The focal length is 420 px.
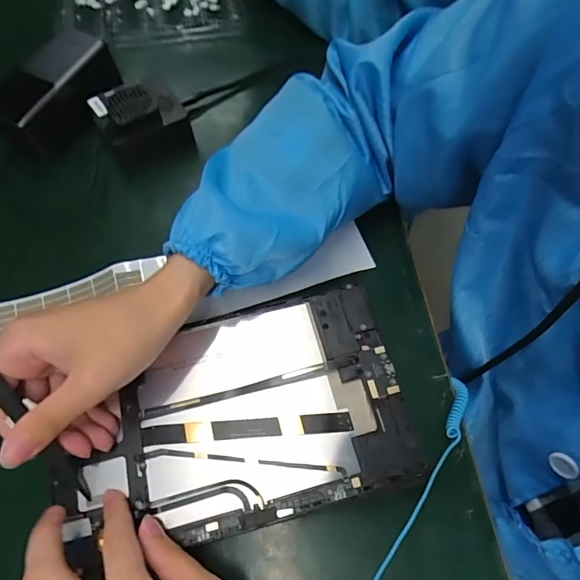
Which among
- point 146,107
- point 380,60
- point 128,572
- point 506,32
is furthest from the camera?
point 146,107

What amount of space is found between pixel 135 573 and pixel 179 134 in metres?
0.367

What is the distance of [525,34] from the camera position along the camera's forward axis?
0.225m

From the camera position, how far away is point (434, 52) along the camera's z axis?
273 mm

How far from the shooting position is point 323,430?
0.280m

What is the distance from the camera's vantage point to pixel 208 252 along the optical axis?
290 mm

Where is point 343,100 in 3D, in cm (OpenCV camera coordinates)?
(4.4, -14.8, 35.0)

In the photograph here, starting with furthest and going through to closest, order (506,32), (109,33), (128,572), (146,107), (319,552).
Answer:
(109,33) > (146,107) > (319,552) > (506,32) > (128,572)

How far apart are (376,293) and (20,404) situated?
26.4 cm

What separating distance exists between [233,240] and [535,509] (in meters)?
0.298

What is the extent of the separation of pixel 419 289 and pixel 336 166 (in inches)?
4.96

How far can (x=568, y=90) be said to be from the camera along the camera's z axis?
208mm

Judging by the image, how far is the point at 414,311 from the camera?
13.85 inches

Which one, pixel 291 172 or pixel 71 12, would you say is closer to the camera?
pixel 291 172

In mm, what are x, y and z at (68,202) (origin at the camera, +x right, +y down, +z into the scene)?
(-211, -82, 430)

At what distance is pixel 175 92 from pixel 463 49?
40.1cm

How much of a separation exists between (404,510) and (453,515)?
0.035 metres

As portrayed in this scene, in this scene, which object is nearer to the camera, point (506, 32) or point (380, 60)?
point (506, 32)

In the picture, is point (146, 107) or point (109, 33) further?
point (109, 33)

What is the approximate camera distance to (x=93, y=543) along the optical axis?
0.821 ft

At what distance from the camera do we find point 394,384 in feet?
0.952

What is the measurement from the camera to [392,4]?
46.6 cm

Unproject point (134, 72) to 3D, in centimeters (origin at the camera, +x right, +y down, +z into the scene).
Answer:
(-18.5, -25.8, 54.9)
